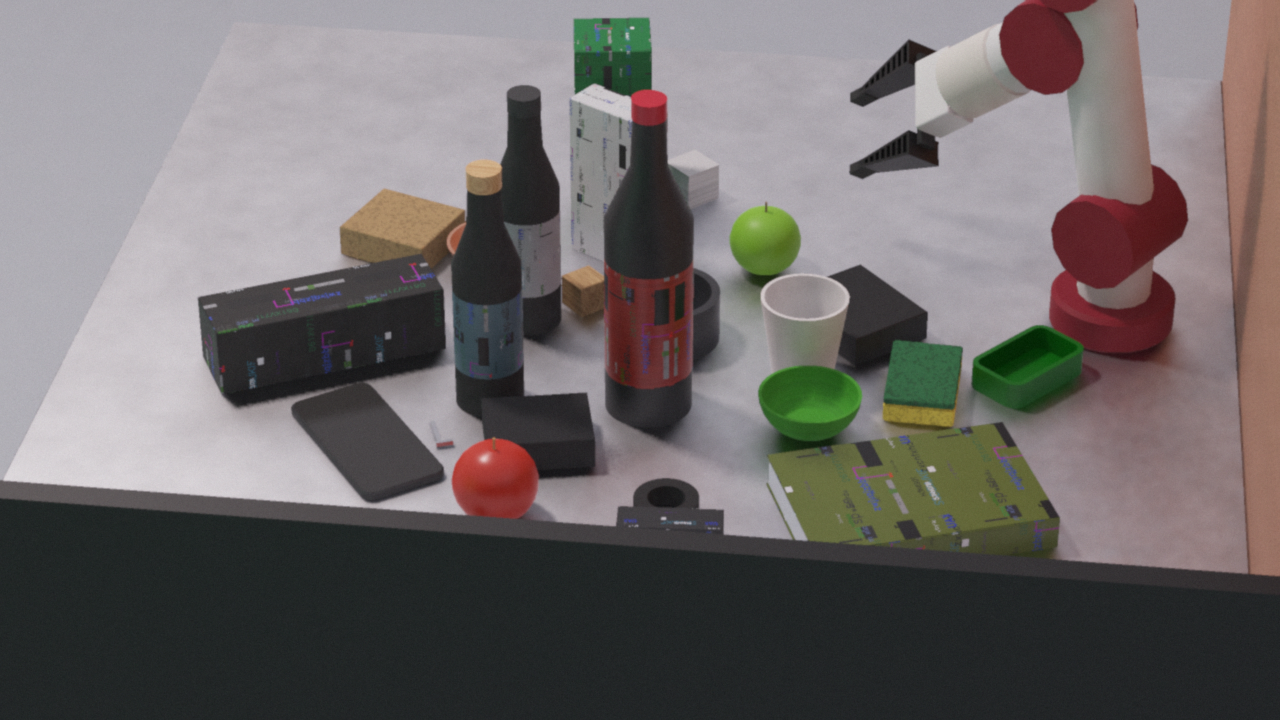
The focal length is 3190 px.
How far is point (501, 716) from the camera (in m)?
2.141
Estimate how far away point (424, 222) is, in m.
2.973
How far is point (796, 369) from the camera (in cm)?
276.0
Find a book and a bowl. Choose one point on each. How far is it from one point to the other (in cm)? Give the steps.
Book: pixel (917, 493), depth ≈ 261.2 cm
Bowl: pixel (809, 401), depth ≈ 276.4 cm
Difference across the image ≈ 10.9 cm
Depth difference = 276.4 − 261.2 = 15.2 cm
Distance = √(difference across the image² + depth difference²) = √(10.9² + 15.2²) = 18.7 cm
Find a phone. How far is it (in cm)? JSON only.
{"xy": [367, 441], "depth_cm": 271.1}
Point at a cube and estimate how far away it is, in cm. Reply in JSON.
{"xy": [583, 291], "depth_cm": 287.7}
